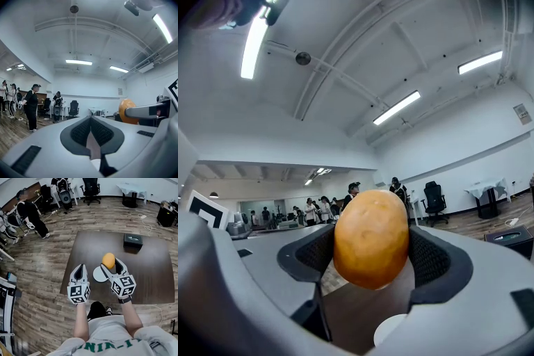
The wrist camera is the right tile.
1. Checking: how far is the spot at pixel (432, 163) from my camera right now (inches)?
106.5 inches
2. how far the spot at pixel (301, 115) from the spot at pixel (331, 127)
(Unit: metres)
1.000 metres
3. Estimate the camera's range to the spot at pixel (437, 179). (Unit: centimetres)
264.4 centimetres
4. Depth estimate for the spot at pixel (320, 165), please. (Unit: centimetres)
266.3 centimetres
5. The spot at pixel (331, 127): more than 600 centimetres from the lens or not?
No
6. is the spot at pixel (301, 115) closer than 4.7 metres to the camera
Yes
